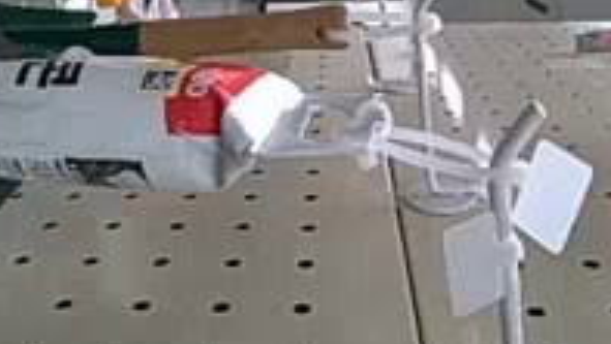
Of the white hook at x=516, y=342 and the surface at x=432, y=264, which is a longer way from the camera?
the surface at x=432, y=264
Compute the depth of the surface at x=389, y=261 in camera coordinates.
around 10.7 inches
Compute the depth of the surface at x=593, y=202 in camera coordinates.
around 12.1 inches
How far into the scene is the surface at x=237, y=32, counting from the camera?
around 11.0 inches
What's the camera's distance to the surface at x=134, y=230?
around 11.7 inches
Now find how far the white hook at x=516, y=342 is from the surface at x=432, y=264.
around 4.7 inches
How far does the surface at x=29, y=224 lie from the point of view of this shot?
around 11.9 inches
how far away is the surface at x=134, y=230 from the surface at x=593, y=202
around 8.1 inches
